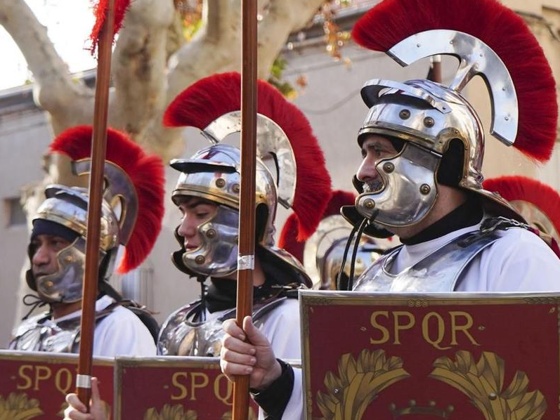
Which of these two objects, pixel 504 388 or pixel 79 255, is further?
pixel 79 255

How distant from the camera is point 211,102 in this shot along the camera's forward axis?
5.60 metres

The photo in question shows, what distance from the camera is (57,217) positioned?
5.88 metres

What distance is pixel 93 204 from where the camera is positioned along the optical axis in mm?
4607

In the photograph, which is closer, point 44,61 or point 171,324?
point 171,324

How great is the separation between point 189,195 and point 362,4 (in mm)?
16645

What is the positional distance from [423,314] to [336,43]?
9.31m

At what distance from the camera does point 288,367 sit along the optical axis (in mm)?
4199

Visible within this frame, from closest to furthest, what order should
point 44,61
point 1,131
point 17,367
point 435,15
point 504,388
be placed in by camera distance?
1. point 504,388
2. point 435,15
3. point 17,367
4. point 44,61
5. point 1,131

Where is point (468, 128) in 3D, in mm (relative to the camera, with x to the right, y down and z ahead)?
(476, -205, 4262)

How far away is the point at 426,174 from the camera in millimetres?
4196

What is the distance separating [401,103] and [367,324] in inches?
26.4

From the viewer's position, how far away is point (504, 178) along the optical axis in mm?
6891

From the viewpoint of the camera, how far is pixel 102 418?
4873mm

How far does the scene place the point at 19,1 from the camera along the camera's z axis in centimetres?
989

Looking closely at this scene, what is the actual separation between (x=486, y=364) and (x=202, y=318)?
161 centimetres

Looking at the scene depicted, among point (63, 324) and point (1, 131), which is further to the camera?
point (1, 131)

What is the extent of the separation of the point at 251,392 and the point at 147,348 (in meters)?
1.44

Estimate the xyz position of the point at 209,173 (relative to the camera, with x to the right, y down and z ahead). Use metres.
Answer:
(-0.22, -0.11, 5.15)

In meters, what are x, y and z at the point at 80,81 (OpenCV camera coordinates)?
(-1.25, -0.80, 10.51)

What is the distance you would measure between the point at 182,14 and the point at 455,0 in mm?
9482

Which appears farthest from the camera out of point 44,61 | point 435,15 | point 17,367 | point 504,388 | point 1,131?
point 1,131

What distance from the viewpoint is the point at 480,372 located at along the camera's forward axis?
376 centimetres
